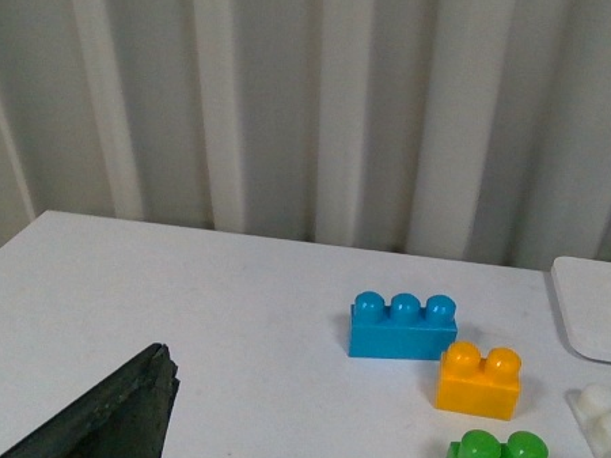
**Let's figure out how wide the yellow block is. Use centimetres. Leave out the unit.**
6.6

